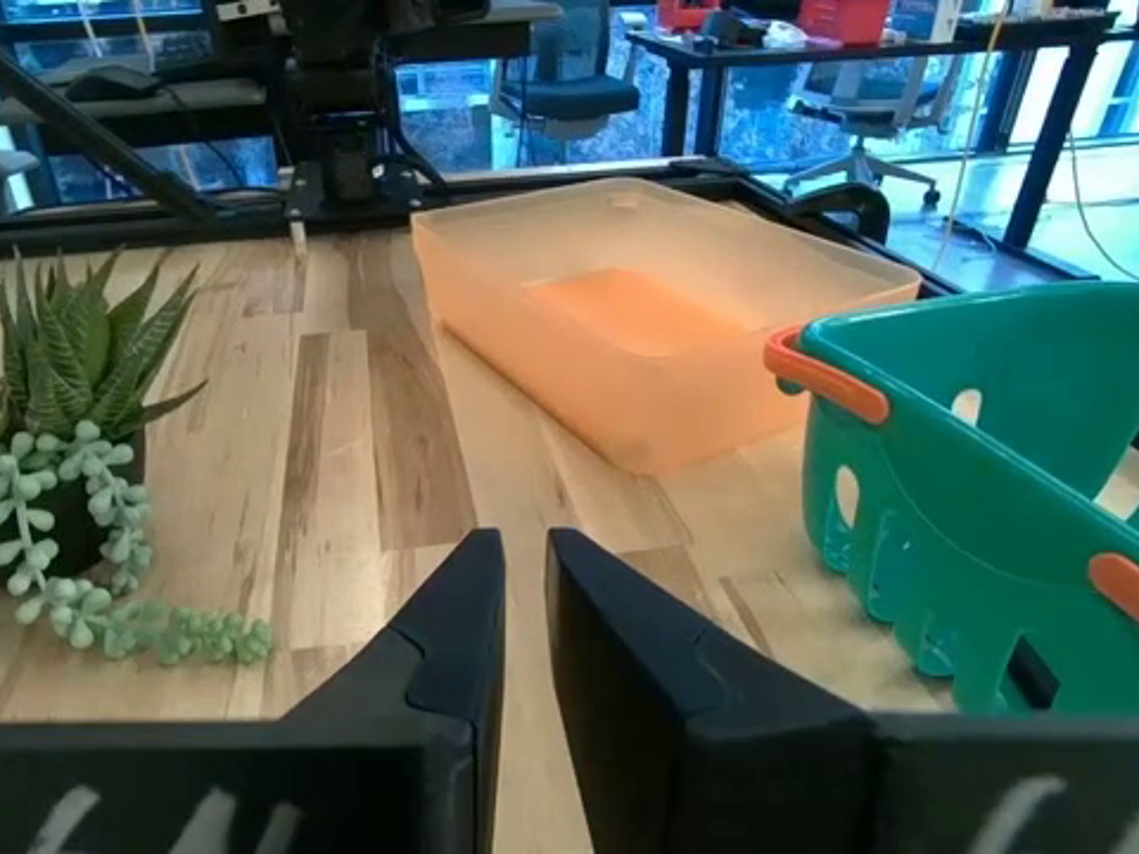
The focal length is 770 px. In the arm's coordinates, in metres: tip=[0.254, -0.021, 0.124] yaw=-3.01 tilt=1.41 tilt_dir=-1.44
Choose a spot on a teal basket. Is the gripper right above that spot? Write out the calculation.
Teal basket: at (1038, 596)
Where the gripper would land: below the picture
Error right in the picture ≈ 0.132 m
Error up in the picture ≈ 0.056 m
Picture right, in the arm's axes = (cos(yaw), sin(yaw)) = (cos(-3.01), sin(-3.01)) = (-0.991, -0.131)
Picture up, in the arm's axes = (-sin(yaw), cos(yaw)) = (0.131, -0.991)
Move = error right * picture right + error up * picture up = 0.132 * (-0.991, -0.131) + 0.056 * (0.131, -0.991) = (-0.123, -0.073) m
Goal = tip + move = (0.254, -0.021) + (-0.123, -0.073) = (0.131, -0.094) m
Length of the move = sqrt((-0.123)^2 + (-0.073)^2) = 0.143 m
Lined up (within 0.02 m)? 0.143 >= 0.02, so no
